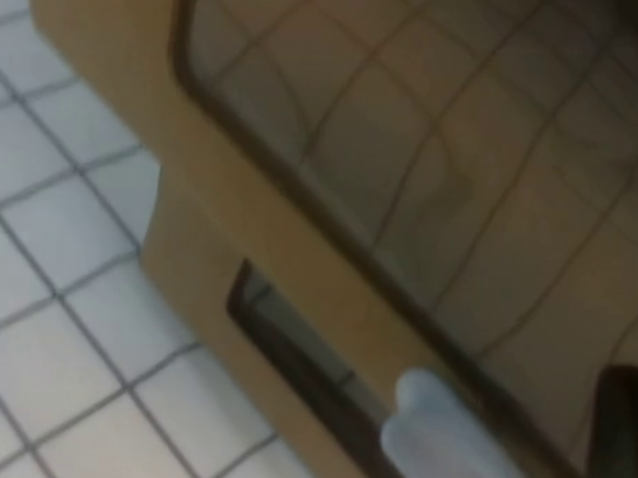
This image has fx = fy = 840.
1. What's the depth of point x=231, y=281 in this frame? Reply in plain English.
It's about 0.294 m away.
2. Compute the norm of the vector from point x=109, y=467 to point x=125, y=320. Reply in plain English.
Approximately 0.062 m.
3. Identify the one closer to the camera: point x=35, y=401 or point x=631, y=426. Reply in plain English.
Should be point x=631, y=426.
4. Of the two, point x=58, y=203 and point x=109, y=467, which is closest to the camera? Reply in plain English.
Looks like point x=109, y=467.
